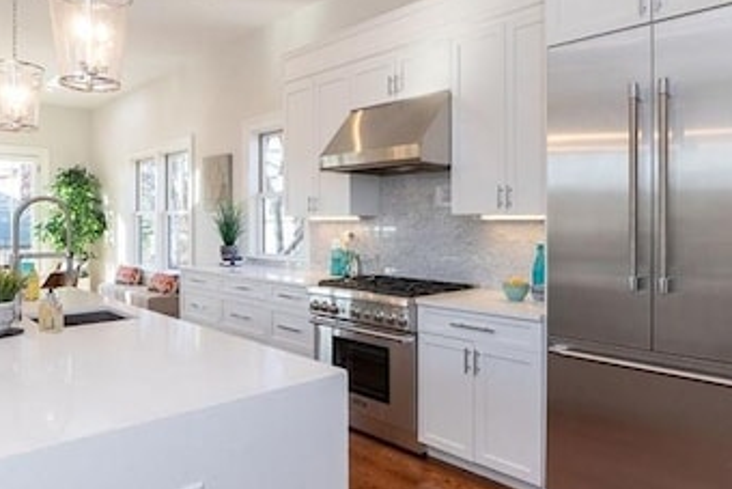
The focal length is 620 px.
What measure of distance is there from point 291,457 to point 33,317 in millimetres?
1749

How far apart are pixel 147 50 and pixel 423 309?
15.5 feet

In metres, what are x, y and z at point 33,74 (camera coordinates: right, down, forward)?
(-2.14, -1.09, 4.02)

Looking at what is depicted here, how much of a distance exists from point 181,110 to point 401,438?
5060 millimetres

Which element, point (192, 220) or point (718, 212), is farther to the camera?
point (192, 220)

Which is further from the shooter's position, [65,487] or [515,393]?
[515,393]

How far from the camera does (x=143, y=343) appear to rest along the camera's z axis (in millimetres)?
2188

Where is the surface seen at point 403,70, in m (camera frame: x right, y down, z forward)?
(0.24, -1.09, 3.86)

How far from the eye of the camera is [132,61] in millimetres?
6925

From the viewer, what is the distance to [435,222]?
161 inches

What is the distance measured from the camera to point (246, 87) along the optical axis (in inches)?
239

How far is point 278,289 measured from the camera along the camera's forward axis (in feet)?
14.6

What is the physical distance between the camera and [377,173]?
4.35 m

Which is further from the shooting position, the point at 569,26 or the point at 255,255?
the point at 255,255

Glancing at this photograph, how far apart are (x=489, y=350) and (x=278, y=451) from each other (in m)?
1.70

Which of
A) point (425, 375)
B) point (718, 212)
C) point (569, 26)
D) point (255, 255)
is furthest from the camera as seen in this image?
point (255, 255)

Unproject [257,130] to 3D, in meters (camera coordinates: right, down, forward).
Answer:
(-1.03, -1.08, 5.91)

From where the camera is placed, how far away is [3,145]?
8.98m

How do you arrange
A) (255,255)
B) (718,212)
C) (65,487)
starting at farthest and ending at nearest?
(255,255)
(718,212)
(65,487)

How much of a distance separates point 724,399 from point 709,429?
5.2 inches

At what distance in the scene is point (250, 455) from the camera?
153 cm

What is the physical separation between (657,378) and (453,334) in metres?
1.07

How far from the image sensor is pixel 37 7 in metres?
5.28
